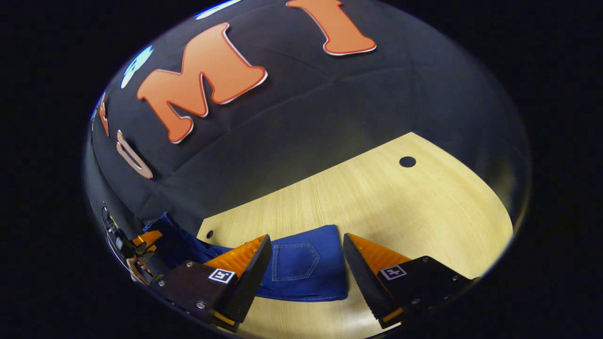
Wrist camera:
<question>Any jeans in view? True or false?</question>
<answer>True.</answer>
<question>Please compute the straight-line distance between point <336, 201> and point <385, 126>. (Unit: metres)</question>
<answer>A string stretched from point <336, 201> to point <385, 126> would measure 0.322 meters.</answer>
<question>distance camera point <407, 149>
(Unit: metres)</question>
<answer>From where the picture was taken, point <407, 149> is about 0.405 meters away.</answer>
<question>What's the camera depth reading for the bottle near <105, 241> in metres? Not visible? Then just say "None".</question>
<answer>None</answer>
